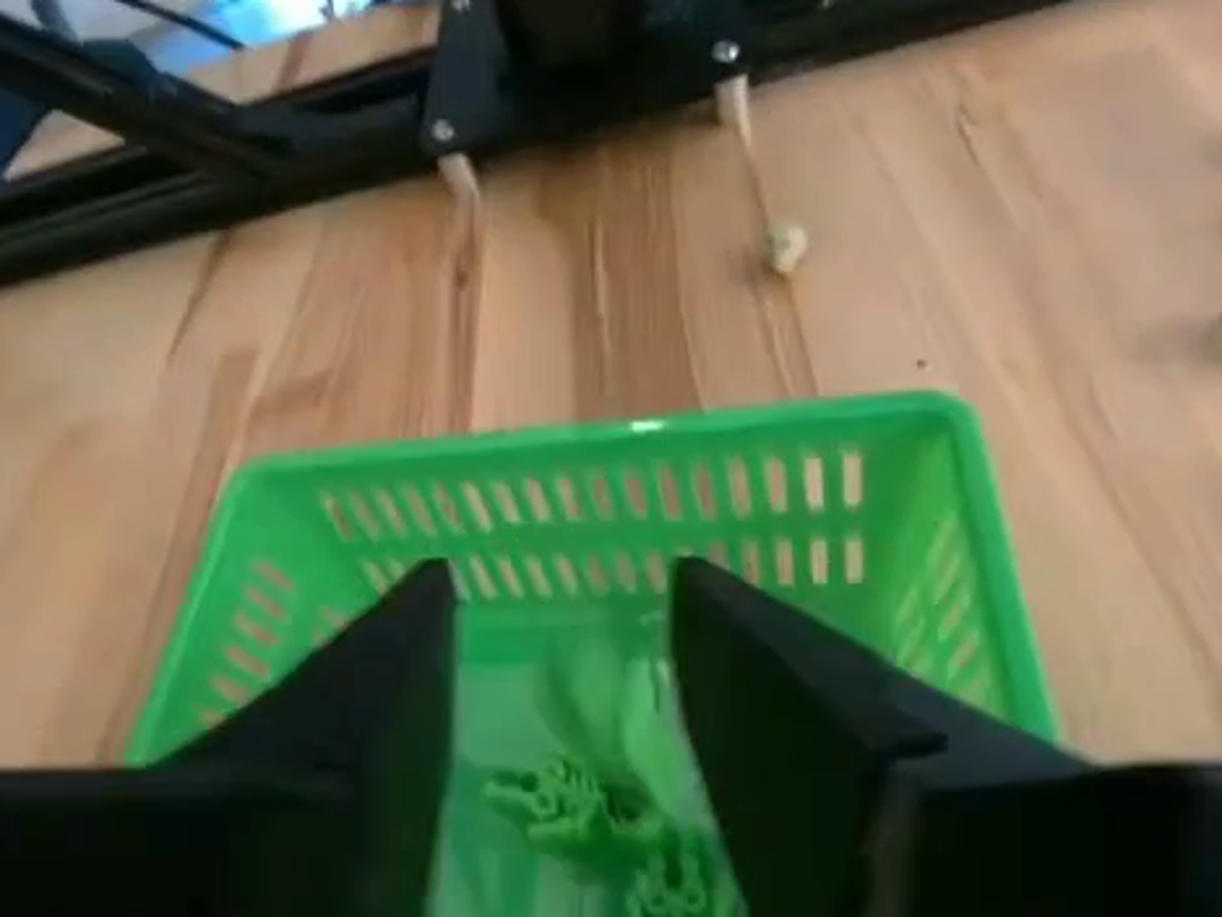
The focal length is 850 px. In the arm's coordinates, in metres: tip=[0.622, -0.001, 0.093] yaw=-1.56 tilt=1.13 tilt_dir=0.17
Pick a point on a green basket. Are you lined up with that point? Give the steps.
Green basket: pixel (829, 496)
Spot straight below the gripper: (677, 801)
Error right in the picture ≈ 0.040 m
Error up in the picture ≈ 0.045 m
Picture right, in the arm's axes = (cos(yaw), sin(yaw)) = (cos(-1.56), sin(-1.56)) = (0.011, -1.000)
Picture up, in the arm's axes = (-sin(yaw), cos(yaw)) = (1.000, 0.011)
Move = error right × picture right + error up × picture up = 0.040 × (0.011, -1.000) + 0.045 × (1.000, 0.011) = (0.045, -0.040) m
New position = tip + move = (0.622, -0.001) + (0.045, -0.040) = (0.667, -0.041) m
Distance to move = √(0.045² + (-0.040)²) = 0.060 m
Lined up (within 0.02 m)? 0.060 ≥ 0.02, so no
